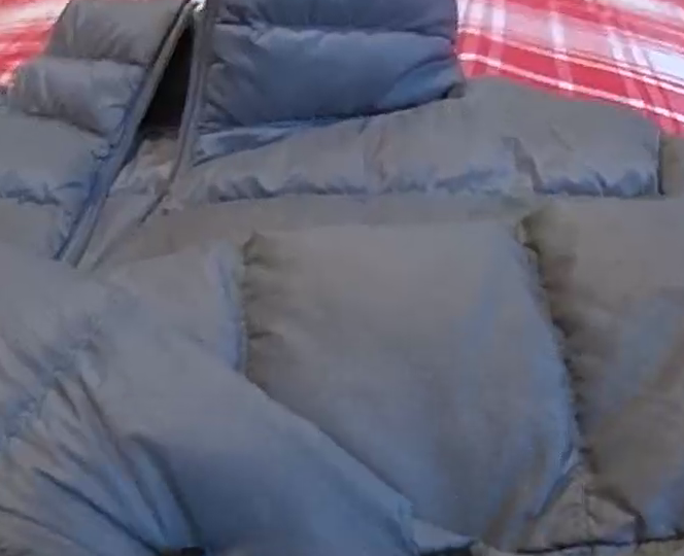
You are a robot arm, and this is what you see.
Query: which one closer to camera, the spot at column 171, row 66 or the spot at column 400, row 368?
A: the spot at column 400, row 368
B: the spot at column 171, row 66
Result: A: the spot at column 400, row 368
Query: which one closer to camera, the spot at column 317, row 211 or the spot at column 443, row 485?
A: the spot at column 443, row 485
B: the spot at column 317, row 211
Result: A: the spot at column 443, row 485
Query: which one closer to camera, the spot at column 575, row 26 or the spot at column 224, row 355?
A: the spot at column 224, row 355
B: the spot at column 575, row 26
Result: A: the spot at column 224, row 355
